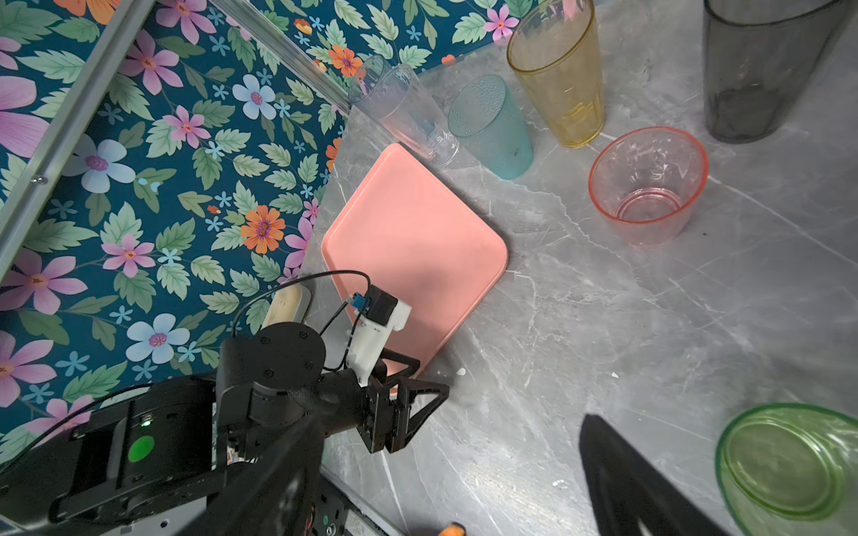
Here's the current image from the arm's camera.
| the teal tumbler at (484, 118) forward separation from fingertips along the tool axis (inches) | 11.9 |
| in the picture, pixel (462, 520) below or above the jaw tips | below |
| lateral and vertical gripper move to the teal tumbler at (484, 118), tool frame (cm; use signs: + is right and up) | 4.4, 7.1 |
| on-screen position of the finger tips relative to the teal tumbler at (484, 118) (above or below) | below |
